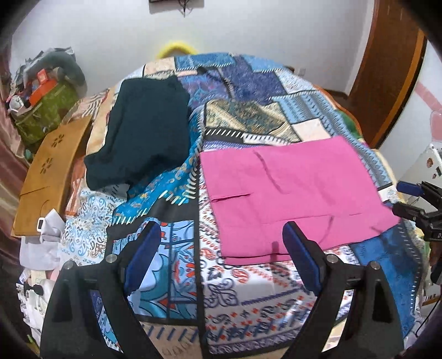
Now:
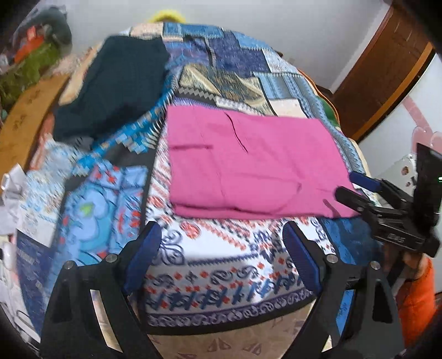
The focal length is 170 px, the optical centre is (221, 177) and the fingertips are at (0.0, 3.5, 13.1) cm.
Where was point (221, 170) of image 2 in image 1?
[261, 215]
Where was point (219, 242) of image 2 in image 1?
[265, 283]
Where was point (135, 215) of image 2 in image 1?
[189, 267]
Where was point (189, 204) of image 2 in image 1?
[238, 255]
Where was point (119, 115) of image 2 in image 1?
[152, 163]
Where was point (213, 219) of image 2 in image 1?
[259, 264]
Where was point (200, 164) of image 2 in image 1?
[242, 213]
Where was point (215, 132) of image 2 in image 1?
[249, 176]
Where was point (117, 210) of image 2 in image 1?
[173, 263]
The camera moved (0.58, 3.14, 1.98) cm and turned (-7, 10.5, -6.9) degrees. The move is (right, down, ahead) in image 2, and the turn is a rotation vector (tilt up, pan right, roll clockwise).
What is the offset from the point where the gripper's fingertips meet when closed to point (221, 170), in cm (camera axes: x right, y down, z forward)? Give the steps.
In image 1: (261, 215)
Lens distortion: too large to triangulate
Estimated depth ≈ 16.9 cm
Right of the camera = (x − centre x) × depth / focal length = (221 − 221) × 16.9 / 170 = 0.0 cm
Down from the camera = (y − centre y) × depth / focal length = (170 − 177) × 16.9 / 170 = -0.7 cm
Offset = (right, down, depth) − fingertips = (0.0, -0.7, 16.9) − (0.0, 3.5, 13.1) = (0.0, -4.2, 3.8) cm
Would closing now pinch that exact spot? no
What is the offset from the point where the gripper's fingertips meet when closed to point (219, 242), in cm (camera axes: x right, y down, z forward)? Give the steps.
In image 1: (265, 283)
Lens distortion: too large to triangulate
Estimated depth ≈ 12.0 cm
Right of the camera ≈ -0.1 cm
Down from the camera ≈ 4.9 cm
Offset = (right, down, depth) − fingertips = (-0.1, 4.9, 12.0) − (0.0, 3.5, 13.1) = (-0.1, 1.4, -1.1) cm
Would closing now pinch that exact spot? maybe
